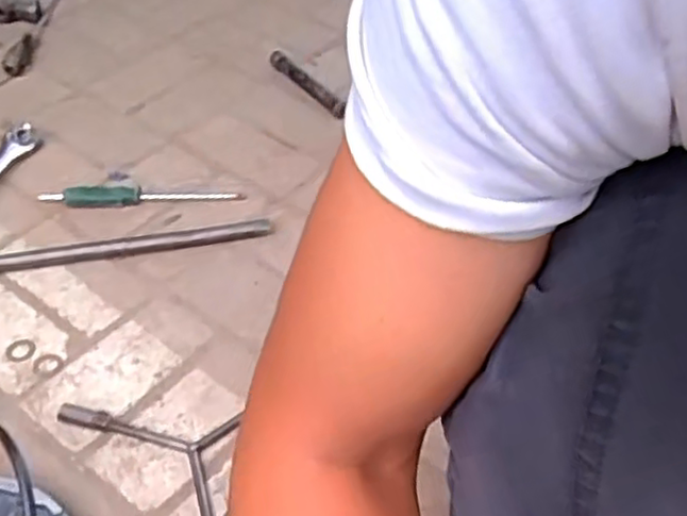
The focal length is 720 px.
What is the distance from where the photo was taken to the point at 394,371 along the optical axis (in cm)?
24.2

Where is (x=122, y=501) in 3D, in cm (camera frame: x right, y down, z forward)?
(-19.5, 21.5, 63.1)

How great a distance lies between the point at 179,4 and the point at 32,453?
0.938m

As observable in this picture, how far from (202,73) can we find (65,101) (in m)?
0.209

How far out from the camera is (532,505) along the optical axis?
227 millimetres

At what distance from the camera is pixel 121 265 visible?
84.0 cm

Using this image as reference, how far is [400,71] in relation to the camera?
0.192 meters

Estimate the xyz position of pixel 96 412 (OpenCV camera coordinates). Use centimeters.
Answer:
(-23.6, 14.8, 68.9)

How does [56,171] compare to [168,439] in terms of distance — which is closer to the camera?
[168,439]

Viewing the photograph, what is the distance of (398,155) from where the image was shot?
206 mm

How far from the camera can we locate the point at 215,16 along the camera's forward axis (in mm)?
1313

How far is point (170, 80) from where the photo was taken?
1.138 meters

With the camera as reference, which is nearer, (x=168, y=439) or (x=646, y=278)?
(x=646, y=278)

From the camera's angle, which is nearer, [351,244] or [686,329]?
[686,329]

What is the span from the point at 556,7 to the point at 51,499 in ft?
1.971

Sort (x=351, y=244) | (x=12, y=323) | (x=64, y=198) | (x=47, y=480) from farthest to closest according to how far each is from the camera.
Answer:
(x=64, y=198) > (x=12, y=323) > (x=47, y=480) > (x=351, y=244)

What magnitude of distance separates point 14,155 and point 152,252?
263 mm

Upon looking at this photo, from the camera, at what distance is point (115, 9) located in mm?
1348

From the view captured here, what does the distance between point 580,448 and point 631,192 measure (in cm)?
7.2

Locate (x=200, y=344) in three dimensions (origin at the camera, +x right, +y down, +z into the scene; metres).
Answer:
(-0.150, 0.091, 0.758)

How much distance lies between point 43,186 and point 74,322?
0.764 feet

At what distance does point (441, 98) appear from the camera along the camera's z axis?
0.606ft

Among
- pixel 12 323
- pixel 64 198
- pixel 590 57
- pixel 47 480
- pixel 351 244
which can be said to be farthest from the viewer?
pixel 64 198
